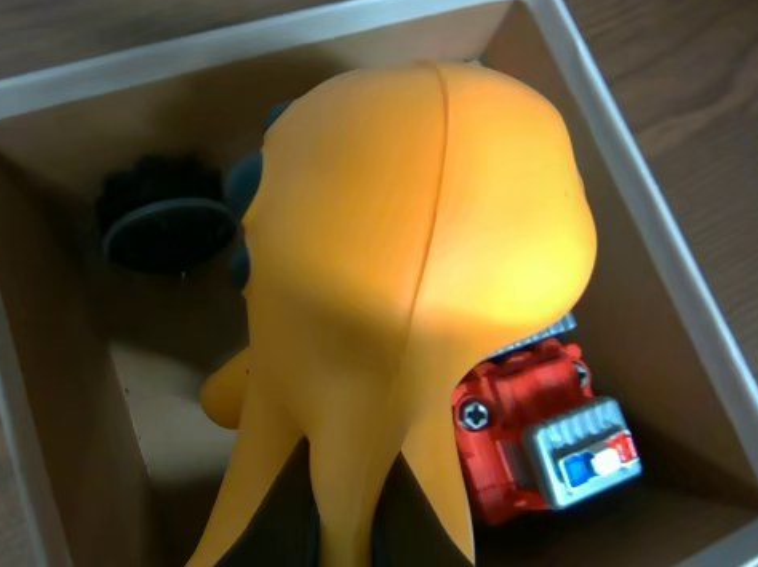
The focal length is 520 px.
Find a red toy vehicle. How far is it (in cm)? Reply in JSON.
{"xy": [542, 433], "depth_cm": 15.5}
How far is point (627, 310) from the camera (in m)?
0.17
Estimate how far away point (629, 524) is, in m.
0.17
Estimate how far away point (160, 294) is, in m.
0.23
